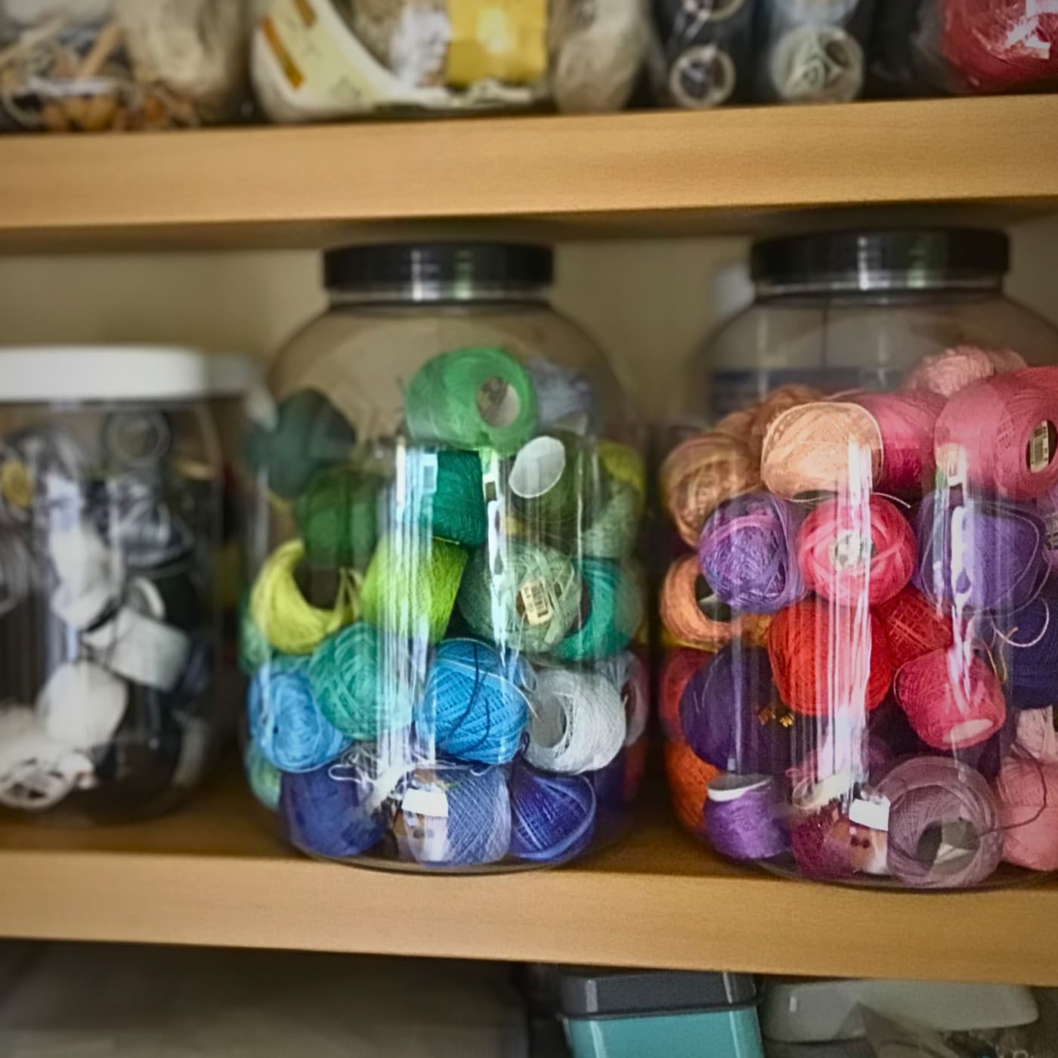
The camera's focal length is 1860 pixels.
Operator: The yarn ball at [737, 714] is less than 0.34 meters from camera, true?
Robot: Nope.
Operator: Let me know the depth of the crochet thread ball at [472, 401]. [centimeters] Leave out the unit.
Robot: 77.3
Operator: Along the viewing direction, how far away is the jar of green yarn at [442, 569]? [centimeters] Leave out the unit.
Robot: 76.3
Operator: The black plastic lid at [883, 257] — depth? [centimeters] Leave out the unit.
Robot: 80.5
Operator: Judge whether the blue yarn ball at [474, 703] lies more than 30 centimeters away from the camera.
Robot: Yep.
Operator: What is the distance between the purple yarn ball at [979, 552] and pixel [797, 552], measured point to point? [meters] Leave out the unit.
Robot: 0.072
